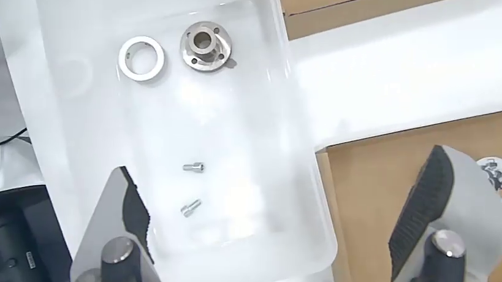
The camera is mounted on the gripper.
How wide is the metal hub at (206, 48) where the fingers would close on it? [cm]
5.6
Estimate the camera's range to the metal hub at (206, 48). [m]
0.326
